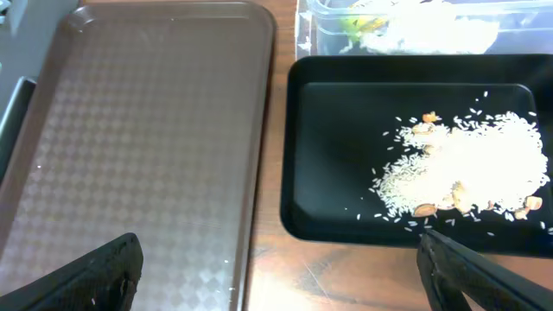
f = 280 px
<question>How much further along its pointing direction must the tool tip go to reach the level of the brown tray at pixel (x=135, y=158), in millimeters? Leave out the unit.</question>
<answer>224</answer>
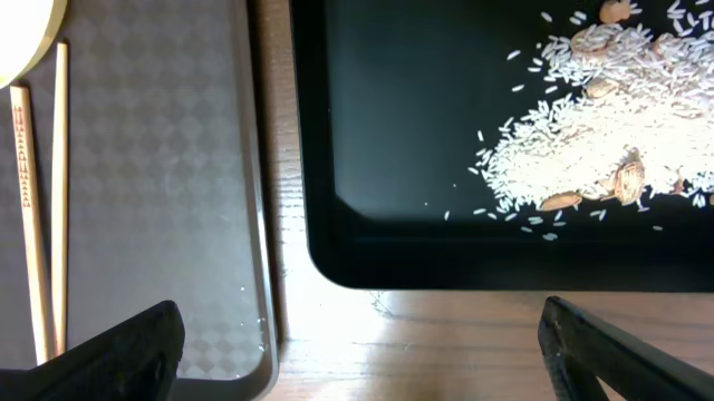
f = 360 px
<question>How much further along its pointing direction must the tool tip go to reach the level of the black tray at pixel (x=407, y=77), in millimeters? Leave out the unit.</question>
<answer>132</answer>
